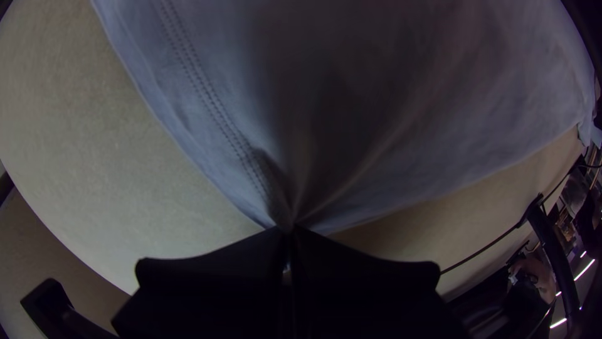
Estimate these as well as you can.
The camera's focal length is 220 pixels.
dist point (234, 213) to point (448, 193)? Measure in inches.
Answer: about 4.9in
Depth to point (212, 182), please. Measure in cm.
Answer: about 9.5cm
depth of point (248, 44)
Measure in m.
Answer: about 0.061m
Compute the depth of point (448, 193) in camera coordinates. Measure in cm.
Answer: about 10.4cm
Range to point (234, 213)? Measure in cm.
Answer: about 11.0cm
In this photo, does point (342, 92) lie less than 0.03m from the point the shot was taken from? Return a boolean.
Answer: false
